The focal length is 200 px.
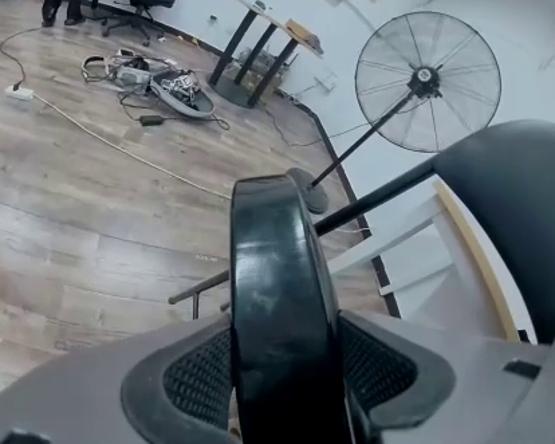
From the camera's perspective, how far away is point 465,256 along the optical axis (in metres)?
0.364

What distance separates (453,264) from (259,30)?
3.051 m

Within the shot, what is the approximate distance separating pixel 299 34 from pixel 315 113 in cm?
141.2

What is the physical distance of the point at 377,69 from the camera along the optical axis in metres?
0.852

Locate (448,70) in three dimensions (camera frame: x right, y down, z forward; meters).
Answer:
(0.890, -0.803, 0.703)

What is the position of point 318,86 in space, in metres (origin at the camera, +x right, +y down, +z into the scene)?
(0.557, -1.910, 2.496)

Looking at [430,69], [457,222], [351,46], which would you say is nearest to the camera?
[457,222]

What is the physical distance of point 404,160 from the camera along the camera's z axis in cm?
154.2

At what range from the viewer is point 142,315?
1.823 feet

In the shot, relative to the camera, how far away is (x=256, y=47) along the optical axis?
5.361 ft

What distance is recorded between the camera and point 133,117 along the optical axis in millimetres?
914

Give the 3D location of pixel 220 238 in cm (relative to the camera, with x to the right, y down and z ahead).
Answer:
(-25.3, 7.1, 88.5)

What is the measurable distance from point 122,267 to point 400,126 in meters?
1.503

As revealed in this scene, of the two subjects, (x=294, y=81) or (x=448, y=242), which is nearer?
(x=448, y=242)

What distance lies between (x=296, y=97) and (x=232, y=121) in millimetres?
1658

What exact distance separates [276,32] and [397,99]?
6.338ft

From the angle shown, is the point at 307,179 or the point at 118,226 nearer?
the point at 118,226

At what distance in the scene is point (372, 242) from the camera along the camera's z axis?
60.4 centimetres

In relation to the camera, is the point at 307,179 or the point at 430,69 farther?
the point at 307,179

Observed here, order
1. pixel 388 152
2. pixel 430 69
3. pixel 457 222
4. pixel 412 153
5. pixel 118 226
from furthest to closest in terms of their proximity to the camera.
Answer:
pixel 388 152
pixel 412 153
pixel 430 69
pixel 118 226
pixel 457 222

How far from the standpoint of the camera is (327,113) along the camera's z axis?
258.6 cm

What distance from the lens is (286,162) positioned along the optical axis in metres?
1.582

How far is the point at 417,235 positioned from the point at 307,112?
2.366 metres
